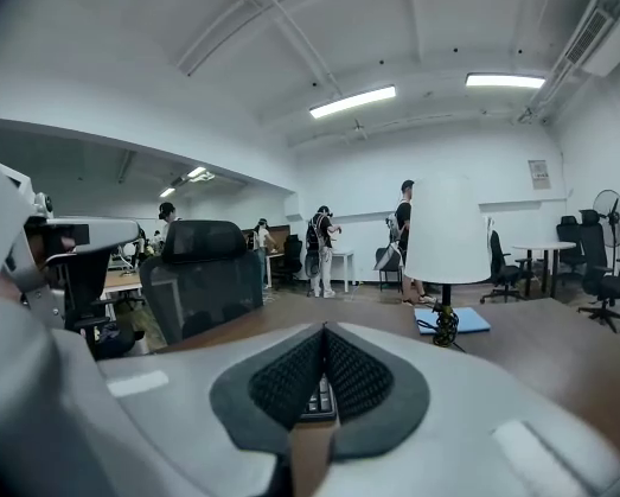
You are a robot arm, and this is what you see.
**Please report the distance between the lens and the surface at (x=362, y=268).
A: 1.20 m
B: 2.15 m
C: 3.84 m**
C

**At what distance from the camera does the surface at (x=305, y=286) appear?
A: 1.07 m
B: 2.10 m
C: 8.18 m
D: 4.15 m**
D

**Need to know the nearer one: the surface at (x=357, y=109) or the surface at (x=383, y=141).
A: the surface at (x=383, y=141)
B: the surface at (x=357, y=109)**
B

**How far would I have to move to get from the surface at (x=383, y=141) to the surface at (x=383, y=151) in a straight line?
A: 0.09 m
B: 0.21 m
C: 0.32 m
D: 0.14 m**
B

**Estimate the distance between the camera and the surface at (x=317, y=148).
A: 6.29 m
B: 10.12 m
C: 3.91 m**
C

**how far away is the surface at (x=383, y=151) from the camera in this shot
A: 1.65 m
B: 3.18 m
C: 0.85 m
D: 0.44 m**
B

